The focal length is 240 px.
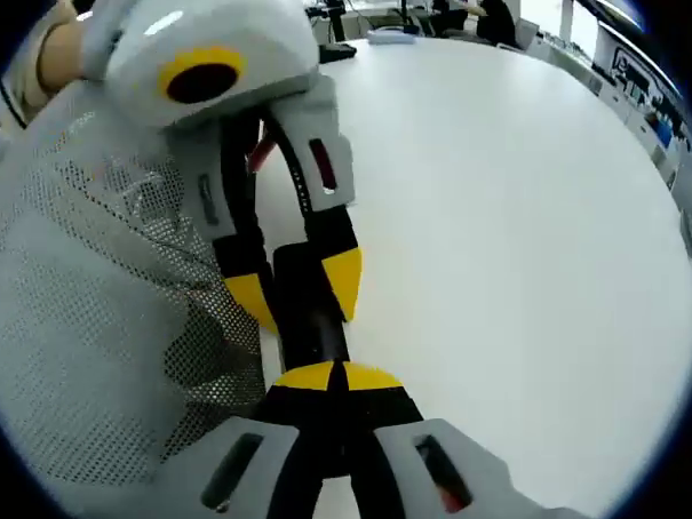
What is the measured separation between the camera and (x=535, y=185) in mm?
187

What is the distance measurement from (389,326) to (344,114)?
0.829 feet

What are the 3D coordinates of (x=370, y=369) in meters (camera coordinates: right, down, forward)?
(0.011, 0.049, 0.098)

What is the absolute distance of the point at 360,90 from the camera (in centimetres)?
29.1

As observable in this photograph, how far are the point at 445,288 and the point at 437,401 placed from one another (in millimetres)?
77

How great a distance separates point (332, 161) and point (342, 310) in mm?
88

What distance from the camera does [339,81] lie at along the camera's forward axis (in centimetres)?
31.7

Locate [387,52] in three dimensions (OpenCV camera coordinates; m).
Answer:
(0.099, -0.467, 0.386)

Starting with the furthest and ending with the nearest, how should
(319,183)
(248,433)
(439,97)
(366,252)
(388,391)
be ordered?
(439,97) > (366,252) > (319,183) > (388,391) > (248,433)

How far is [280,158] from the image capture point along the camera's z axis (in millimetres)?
237

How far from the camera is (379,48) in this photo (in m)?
0.405

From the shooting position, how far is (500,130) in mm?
228

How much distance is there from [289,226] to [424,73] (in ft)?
1.221

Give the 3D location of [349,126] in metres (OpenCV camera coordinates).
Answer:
(0.005, -0.155, 0.249)

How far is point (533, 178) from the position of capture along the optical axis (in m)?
0.191

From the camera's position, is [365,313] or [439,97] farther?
[439,97]

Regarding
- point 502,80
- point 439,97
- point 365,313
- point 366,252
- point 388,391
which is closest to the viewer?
point 388,391

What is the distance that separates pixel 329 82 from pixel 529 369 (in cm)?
21.6

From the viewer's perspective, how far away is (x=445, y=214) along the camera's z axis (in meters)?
0.183

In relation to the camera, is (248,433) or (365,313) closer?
(248,433)

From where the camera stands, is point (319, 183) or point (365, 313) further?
point (365, 313)

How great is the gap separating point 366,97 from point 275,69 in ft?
0.906

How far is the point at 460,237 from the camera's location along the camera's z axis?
0.173 m
